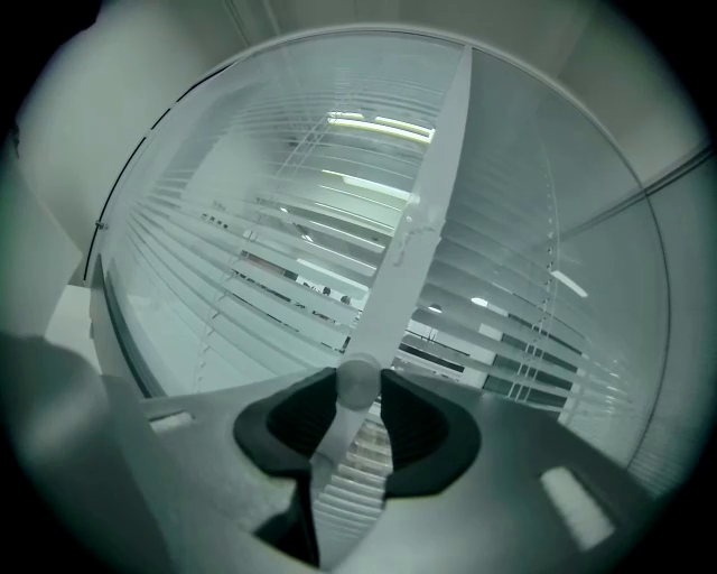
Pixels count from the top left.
<question>Taking depth into account, what's the distance between pixel x=383, y=302 and pixel x=205, y=335, in cm?</question>
<answer>21.1</answer>
<question>I need the actual distance from pixel x=455, y=225 to the translucent blind wand at x=355, y=382, not the on-screen one. (Unit: cm)
(Use "none" if it's out of view.)</question>
<answer>15.8</answer>
